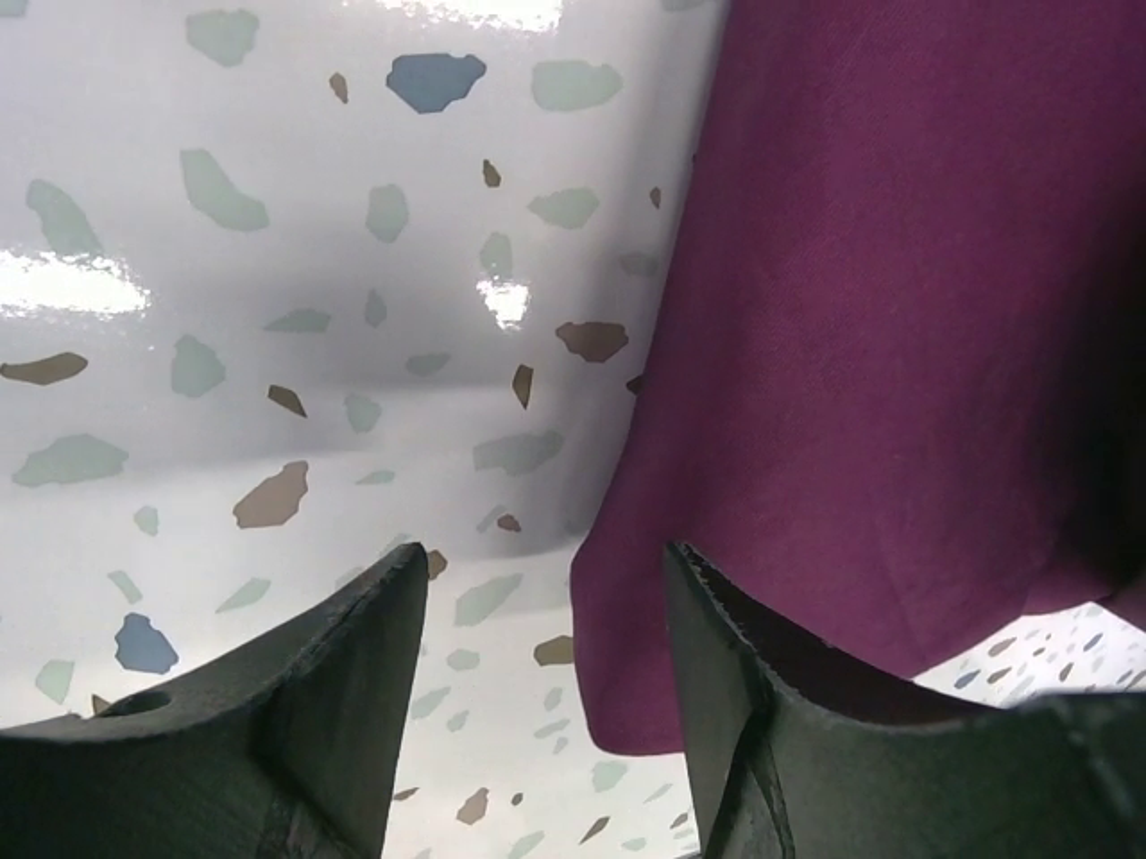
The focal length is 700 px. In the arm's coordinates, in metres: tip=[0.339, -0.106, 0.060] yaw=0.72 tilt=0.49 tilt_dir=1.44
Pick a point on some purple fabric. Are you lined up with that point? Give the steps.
Purple fabric: pixel (856, 421)
Spot straight below the gripper: (485, 444)
Gap right in the picture: about 0.088 m
Gap up in the picture: about 0.009 m
Picture right, in the arm's axes = (cos(yaw), sin(yaw)) = (cos(0.72), sin(0.72)) = (0.752, 0.659)
Picture up, in the arm's axes = (-sin(yaw), cos(yaw)) = (-0.659, 0.752)
Move = gap right * picture right + gap up * picture up = 0.088 * (0.752, 0.659) + 0.009 * (-0.659, 0.752) = (0.060, 0.065) m
Goal = tip + move = (0.339, -0.106) + (0.060, 0.065) = (0.399, -0.041) m
Distance to move = sqrt(0.060^2 + 0.065^2) = 0.088 m
Lined up (within 0.02 m)? 0.088 >= 0.02, so no
